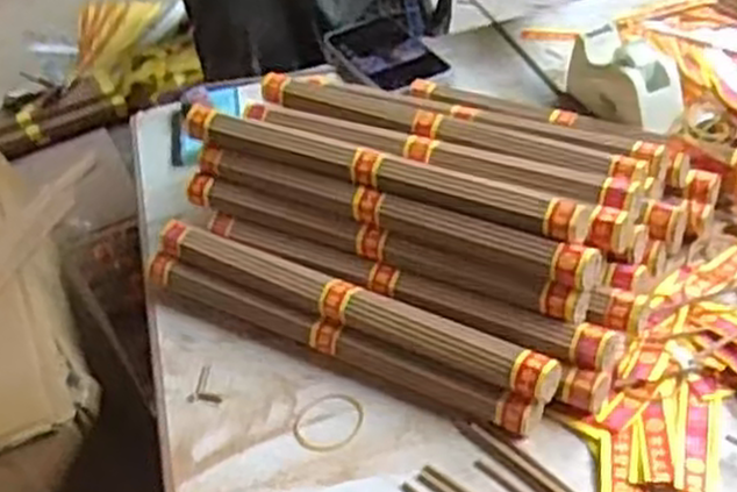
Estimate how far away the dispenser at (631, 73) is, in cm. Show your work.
Edges: (569, 55), (683, 111)
Real size: about 10.9 cm
Size in the image = sqrt((683 - 569)^2 + (111 - 55)^2) = 127 px
Focal length: about 910 px
Depth = focal length * real size / size in the image = 910 * 10.9 / 127 = 78.1 cm
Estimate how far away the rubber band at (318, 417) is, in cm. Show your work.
Edges: (291, 424), (364, 424)
Real size: about 4.7 cm
Size in the image = 364 - 291 = 73 px
Depth = focal length * real size / size in the image = 910 * 4.7 / 73 = 58.6 cm
